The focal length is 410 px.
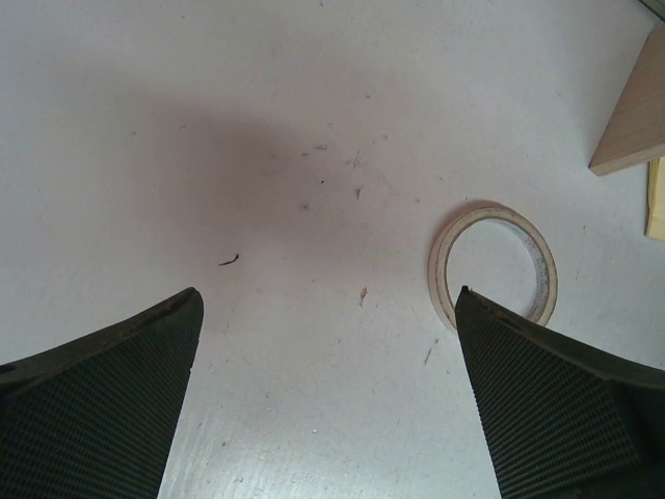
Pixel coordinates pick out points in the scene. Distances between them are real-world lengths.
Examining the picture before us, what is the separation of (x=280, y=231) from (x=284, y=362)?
0.074m

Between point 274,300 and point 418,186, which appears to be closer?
point 274,300

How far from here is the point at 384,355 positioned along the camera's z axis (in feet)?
0.802

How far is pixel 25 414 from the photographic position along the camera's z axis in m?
0.063

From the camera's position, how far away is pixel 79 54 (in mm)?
217

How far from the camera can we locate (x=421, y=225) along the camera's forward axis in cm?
26.0

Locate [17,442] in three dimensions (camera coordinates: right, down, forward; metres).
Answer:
(-0.048, 0.029, 0.062)

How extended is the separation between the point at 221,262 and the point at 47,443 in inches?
6.27

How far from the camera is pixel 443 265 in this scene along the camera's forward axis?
0.254 meters

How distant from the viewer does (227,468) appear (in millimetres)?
214

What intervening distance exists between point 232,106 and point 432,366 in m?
0.197

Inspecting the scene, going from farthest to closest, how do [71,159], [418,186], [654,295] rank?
[654,295], [418,186], [71,159]

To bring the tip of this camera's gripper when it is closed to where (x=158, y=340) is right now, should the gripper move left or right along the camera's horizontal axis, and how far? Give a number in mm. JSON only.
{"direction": "left", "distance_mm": 46}

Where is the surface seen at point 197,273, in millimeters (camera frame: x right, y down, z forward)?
(-73, 13, 221)

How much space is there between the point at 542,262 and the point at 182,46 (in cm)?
26.5

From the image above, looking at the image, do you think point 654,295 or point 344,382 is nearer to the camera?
point 344,382

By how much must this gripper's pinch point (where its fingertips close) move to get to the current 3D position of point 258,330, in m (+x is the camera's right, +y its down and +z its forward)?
(-0.040, 0.027, 0.077)

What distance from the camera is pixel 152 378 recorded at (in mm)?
108

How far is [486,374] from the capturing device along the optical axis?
12.1cm

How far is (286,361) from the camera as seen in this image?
229 mm

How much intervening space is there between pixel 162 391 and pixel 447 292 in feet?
0.606

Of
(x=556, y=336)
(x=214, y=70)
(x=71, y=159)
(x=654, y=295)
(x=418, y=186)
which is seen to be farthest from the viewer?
(x=654, y=295)

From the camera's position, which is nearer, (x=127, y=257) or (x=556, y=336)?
(x=556, y=336)

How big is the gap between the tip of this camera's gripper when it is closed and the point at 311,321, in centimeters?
8.9

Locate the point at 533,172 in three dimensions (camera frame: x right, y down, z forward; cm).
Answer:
(14.3, -5.5, 28.9)

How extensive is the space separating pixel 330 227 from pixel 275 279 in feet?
0.147

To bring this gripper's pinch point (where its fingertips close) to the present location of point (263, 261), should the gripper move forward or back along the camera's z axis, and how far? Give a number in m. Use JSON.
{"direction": "forward", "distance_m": 0.082}
